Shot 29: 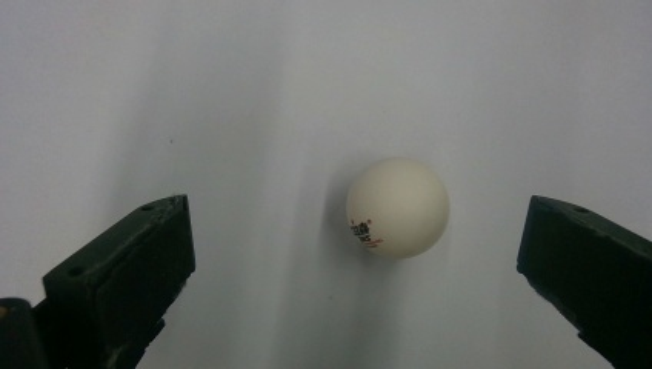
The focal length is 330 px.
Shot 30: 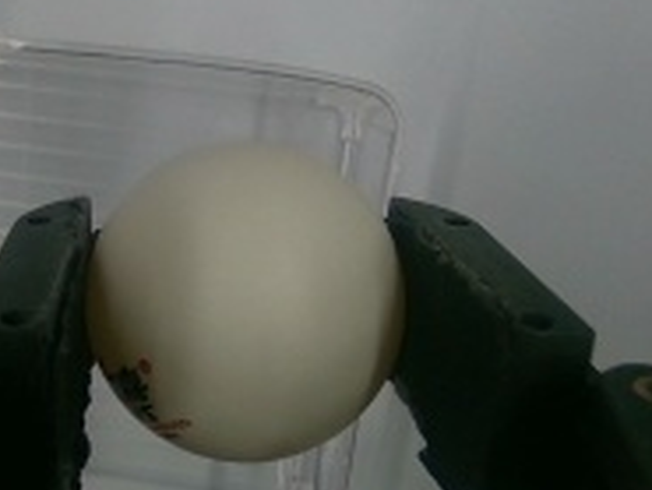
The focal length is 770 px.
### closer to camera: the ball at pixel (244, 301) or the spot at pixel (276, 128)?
ball at pixel (244, 301)

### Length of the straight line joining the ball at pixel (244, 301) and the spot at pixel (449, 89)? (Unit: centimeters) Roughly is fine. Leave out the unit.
20

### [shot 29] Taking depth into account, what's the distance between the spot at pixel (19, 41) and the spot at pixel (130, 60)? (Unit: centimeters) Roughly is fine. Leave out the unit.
6

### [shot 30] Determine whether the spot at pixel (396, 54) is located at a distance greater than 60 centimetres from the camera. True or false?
false

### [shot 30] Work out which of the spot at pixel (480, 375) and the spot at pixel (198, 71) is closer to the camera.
spot at pixel (480, 375)

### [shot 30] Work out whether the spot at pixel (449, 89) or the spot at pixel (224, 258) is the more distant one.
spot at pixel (449, 89)

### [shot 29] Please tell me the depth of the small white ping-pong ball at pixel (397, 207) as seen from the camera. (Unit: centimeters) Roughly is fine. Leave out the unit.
12

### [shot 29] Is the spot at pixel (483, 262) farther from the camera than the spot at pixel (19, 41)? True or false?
false

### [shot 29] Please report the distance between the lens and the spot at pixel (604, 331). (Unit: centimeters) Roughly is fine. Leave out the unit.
7

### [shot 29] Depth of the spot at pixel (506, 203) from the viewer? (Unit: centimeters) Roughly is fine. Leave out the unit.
16

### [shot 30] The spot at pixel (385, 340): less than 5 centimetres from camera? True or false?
false

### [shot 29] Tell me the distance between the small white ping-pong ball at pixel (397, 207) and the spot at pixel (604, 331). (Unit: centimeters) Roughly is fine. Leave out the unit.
6

